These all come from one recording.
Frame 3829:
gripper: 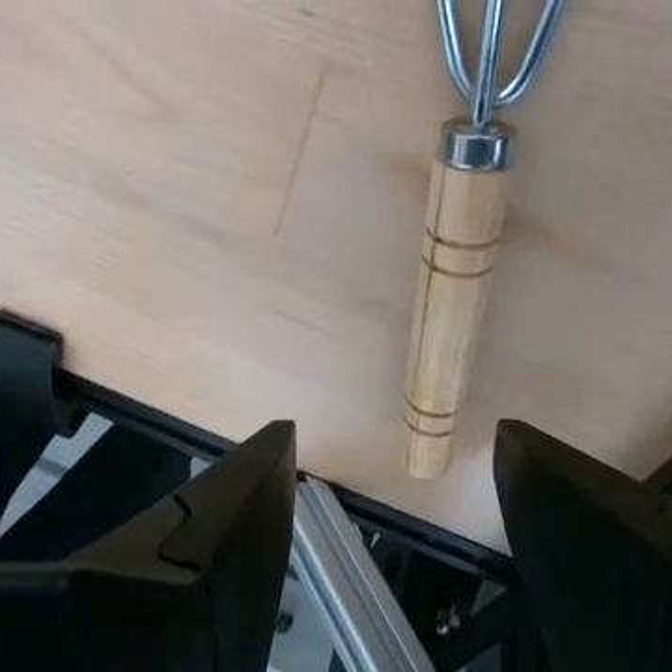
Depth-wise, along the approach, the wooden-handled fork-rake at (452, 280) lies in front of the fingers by 33 mm.
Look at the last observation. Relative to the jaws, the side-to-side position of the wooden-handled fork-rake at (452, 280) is 16 mm to the right.
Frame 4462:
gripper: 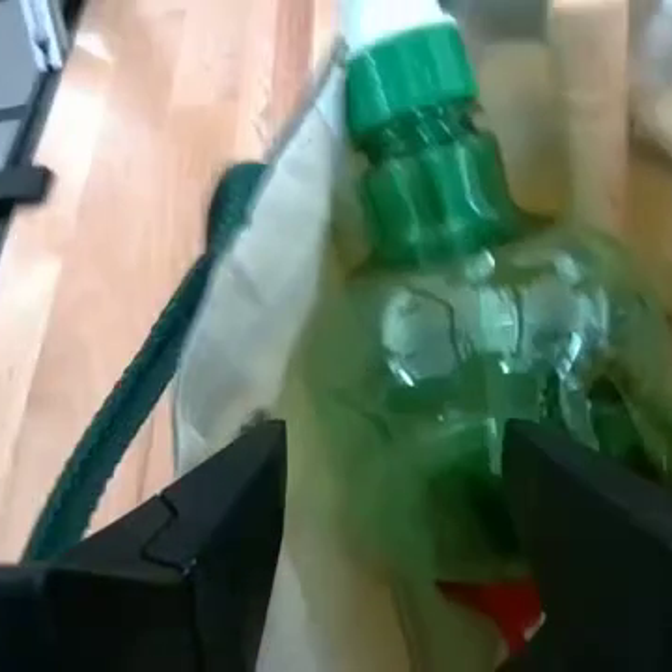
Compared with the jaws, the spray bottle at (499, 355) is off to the right.
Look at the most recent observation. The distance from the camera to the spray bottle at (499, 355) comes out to 113 mm.
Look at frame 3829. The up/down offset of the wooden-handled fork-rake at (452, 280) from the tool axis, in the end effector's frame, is 21 mm up.
